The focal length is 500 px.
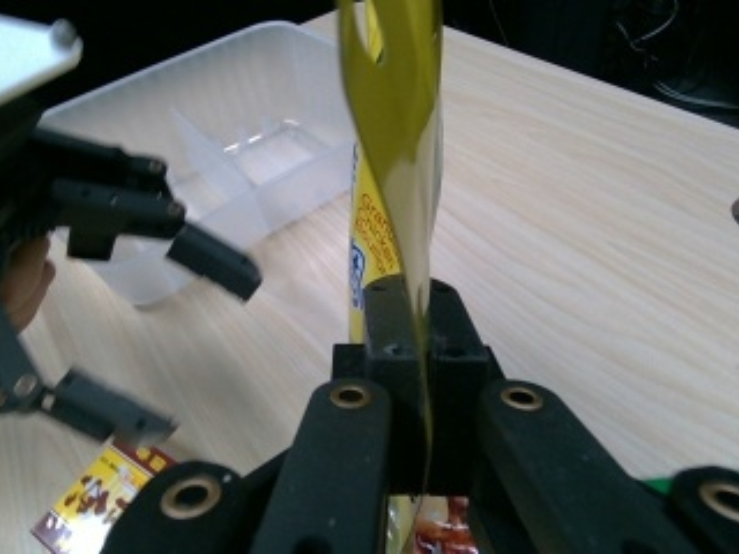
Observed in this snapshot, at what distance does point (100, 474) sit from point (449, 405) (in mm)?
228

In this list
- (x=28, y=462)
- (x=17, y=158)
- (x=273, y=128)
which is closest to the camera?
(x=17, y=158)

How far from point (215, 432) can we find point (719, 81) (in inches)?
74.48

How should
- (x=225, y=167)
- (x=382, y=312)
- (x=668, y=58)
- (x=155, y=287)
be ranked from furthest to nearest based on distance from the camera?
(x=668, y=58)
(x=225, y=167)
(x=155, y=287)
(x=382, y=312)

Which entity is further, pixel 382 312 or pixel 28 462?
pixel 28 462

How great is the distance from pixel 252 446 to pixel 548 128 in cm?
35.2

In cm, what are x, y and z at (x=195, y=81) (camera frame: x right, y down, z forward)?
(-14.3, -16.0, 40.6)

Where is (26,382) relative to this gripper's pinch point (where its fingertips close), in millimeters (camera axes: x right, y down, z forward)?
(-113, 26, 40)

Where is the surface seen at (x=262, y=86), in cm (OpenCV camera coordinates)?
(-9.6, -17.1, 44.6)

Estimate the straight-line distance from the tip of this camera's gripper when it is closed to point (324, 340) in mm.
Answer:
201

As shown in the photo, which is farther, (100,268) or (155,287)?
(155,287)

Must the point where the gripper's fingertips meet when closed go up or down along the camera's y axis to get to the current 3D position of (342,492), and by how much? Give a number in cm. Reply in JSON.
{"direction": "down", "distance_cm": 1.6}

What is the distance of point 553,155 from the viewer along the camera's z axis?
0.410 meters

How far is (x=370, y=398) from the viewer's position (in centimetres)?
7.0

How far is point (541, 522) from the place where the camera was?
5.3 cm

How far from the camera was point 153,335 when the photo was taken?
1.064 ft

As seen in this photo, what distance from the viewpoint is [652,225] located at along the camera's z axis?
34.6cm

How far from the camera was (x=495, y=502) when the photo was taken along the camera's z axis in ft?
0.230

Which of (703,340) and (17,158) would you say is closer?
(17,158)

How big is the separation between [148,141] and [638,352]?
1.258 ft

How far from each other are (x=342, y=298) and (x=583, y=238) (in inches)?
6.61

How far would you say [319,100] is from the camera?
43.6 centimetres

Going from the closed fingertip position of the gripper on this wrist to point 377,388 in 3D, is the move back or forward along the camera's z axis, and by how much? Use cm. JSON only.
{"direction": "back", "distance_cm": 4.0}

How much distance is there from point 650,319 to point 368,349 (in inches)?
10.70

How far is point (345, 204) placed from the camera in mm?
394

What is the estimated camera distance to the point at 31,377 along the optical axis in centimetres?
15.4

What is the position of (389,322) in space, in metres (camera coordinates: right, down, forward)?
(0.003, 0.008, 0.087)
